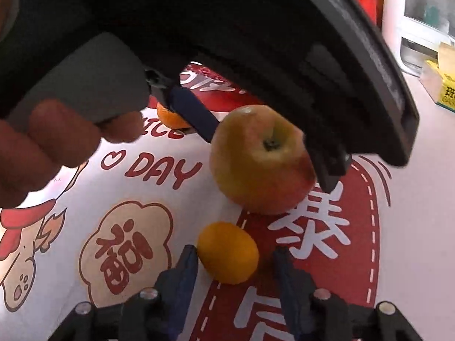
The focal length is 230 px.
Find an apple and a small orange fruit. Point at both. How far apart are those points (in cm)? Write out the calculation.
Apple: pixel (259, 159), depth ≈ 11.4 cm
Small orange fruit: pixel (228, 252), depth ≈ 10.7 cm
Gap across the image ≈ 4.8 cm
Depth gap = 11.4 − 10.7 = 0.7 cm
Total distance = √(gap across the image² + depth gap²) = √(4.8² + 0.7²) = 4.9 cm
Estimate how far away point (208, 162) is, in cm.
18.5
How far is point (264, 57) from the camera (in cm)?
5.2
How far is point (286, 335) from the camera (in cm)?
9.9
